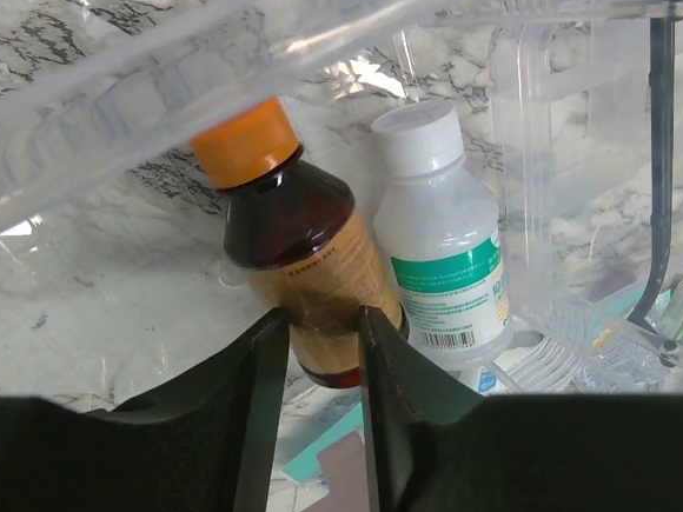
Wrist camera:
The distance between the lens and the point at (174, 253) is 16.5 centimeters.
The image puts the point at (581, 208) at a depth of 24.0 centimeters.
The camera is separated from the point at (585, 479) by 3.0 centimeters.
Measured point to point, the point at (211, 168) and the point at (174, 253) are 4.8 centimeters apart.
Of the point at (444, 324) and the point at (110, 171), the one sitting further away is the point at (444, 324).
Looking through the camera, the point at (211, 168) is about 12.9 centimeters away.
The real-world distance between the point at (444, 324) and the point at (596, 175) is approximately 12.8 centimeters.
